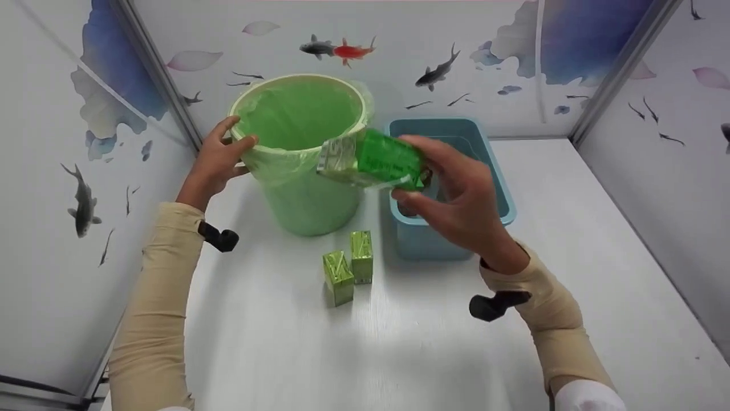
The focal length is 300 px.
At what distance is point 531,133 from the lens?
97.9 centimetres

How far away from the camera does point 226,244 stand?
17.29 inches

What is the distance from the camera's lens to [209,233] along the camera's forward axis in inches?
16.66

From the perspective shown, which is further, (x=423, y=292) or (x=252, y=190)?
(x=252, y=190)

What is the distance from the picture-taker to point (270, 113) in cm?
70.3

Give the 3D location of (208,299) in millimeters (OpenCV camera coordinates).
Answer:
(-315, 198, 633)

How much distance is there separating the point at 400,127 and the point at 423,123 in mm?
55

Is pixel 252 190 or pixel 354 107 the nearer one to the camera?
pixel 354 107

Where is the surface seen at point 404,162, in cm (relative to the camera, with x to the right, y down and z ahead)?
(4.1, -3.8, 27.1)

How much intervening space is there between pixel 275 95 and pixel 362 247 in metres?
0.384

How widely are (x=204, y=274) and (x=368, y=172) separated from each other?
0.574m

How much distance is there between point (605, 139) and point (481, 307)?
32.49 inches

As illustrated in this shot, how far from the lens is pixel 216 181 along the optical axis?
0.463 m

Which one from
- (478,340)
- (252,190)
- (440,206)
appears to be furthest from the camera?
(252,190)

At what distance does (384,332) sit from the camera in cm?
58.8

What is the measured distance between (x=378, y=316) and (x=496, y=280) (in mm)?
310

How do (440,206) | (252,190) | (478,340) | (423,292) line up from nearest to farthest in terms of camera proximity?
(440,206) → (478,340) → (423,292) → (252,190)

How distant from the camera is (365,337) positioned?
585mm

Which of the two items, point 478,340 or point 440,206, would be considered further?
point 478,340

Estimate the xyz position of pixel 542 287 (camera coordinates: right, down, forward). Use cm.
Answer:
(20.9, 9.4, 34.6)

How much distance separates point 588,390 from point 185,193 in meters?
0.534

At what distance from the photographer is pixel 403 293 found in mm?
640

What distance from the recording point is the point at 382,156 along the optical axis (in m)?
0.259
